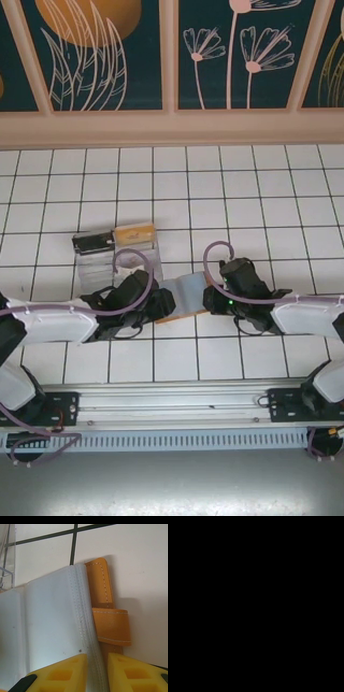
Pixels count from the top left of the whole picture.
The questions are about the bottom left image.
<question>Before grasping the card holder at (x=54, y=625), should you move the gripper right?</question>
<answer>no</answer>
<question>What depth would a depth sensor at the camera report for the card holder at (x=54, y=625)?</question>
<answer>approximately 102 millimetres</answer>
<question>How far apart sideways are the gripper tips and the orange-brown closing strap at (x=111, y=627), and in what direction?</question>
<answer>right: 8 millimetres</answer>
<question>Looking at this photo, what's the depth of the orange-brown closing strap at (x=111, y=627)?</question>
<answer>approximately 84 millimetres</answer>
